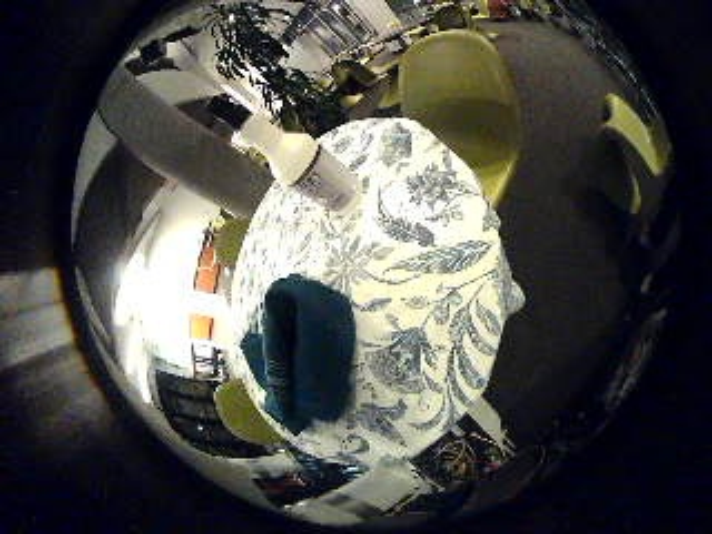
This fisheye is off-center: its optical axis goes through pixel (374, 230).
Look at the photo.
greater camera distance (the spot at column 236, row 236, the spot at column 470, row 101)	the spot at column 236, row 236
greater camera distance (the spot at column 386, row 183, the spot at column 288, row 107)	the spot at column 288, row 107
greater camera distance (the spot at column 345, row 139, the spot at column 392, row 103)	the spot at column 392, row 103
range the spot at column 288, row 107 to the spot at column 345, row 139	58.0 in
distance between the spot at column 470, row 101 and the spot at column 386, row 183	17.1 in
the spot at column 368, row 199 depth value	11.3 in
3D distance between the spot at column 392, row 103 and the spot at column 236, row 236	83.3 in
